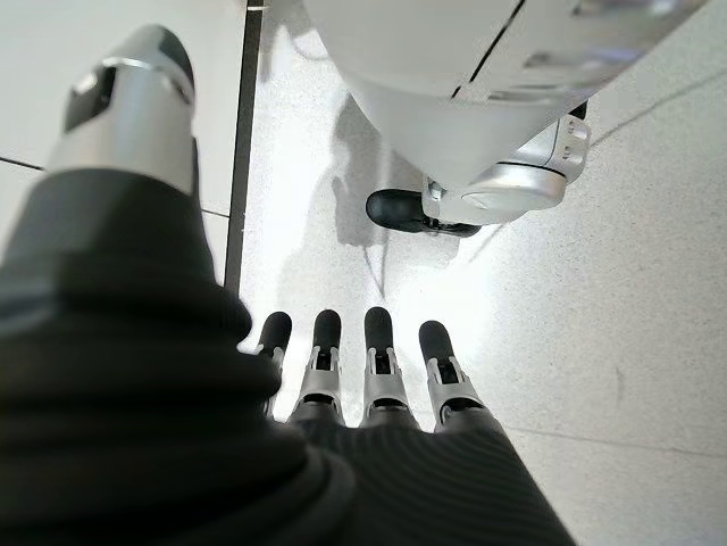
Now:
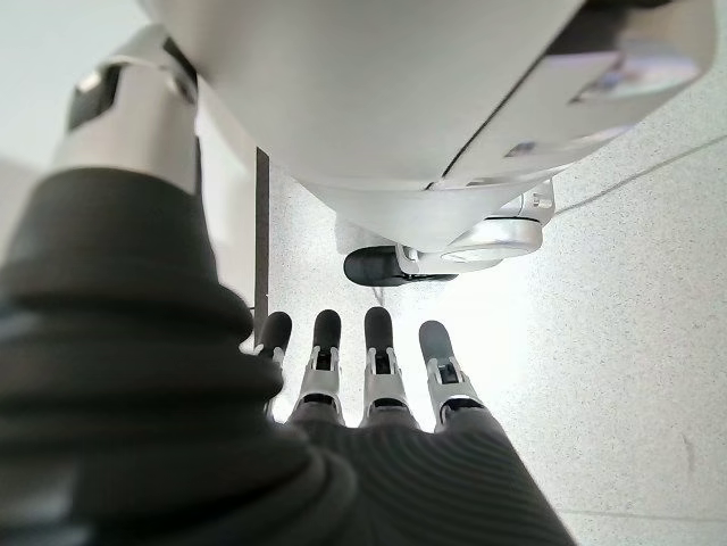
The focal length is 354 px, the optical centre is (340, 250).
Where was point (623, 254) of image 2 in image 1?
[582, 197]
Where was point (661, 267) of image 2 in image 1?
[616, 212]
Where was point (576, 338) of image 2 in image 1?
[528, 272]
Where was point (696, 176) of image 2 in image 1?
[662, 128]
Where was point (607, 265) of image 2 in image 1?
[566, 206]
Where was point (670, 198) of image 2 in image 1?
[635, 147]
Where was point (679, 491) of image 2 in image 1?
[607, 417]
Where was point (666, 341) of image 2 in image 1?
[611, 280]
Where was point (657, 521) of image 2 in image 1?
[583, 442]
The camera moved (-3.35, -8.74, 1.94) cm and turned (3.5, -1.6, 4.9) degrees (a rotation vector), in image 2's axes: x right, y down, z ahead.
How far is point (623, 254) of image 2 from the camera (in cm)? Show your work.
Match in image 1: (582, 197)
Lens distortion: too large to triangulate
Depth by eye ≈ 54.7 cm
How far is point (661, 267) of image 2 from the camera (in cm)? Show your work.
Match in image 1: (616, 212)
Lens distortion: too large to triangulate
Depth by eye ≈ 53.9 cm
